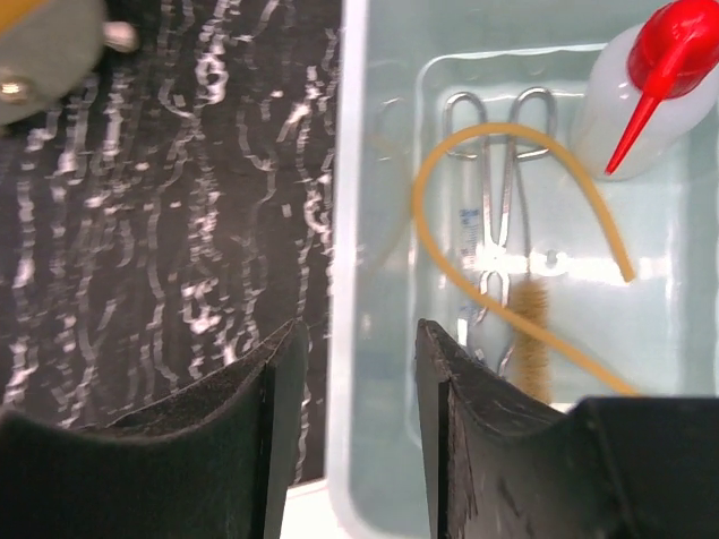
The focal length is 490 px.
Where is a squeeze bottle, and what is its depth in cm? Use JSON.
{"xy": [658, 71], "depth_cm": 19.7}
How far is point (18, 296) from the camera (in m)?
0.449
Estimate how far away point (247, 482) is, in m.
0.083
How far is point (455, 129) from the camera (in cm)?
35.6
